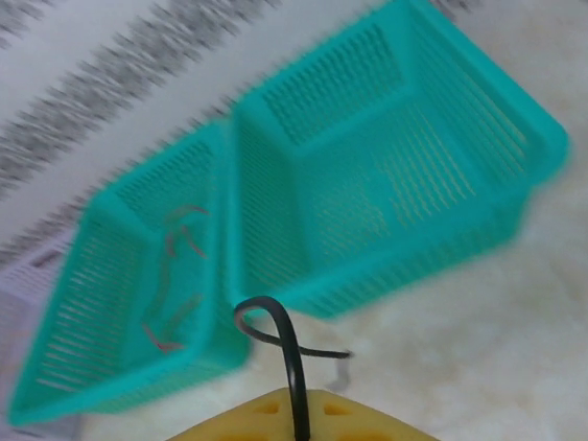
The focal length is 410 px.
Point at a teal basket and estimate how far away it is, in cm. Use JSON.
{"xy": [395, 156], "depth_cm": 47.6}
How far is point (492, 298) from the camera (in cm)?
32.9
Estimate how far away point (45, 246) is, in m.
0.663
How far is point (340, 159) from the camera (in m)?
0.523
